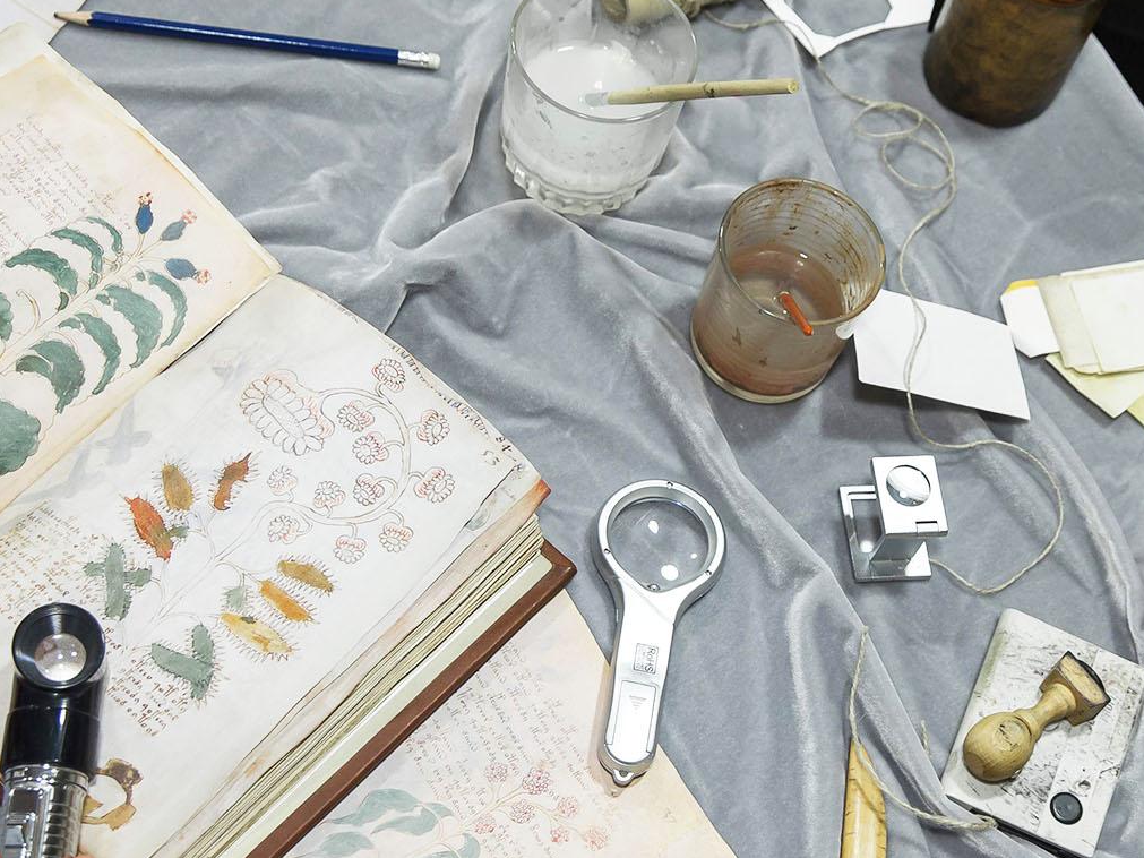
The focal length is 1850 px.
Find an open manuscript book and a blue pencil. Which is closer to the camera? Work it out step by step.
Open manuscript book: pixel (102, 453), depth ≈ 70.6 cm
Blue pencil: pixel (248, 39), depth ≈ 84.4 cm
Depths: 70.6 < 84.4
Closer: open manuscript book
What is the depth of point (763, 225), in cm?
79.7
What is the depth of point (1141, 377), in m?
0.862
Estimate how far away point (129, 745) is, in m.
0.661
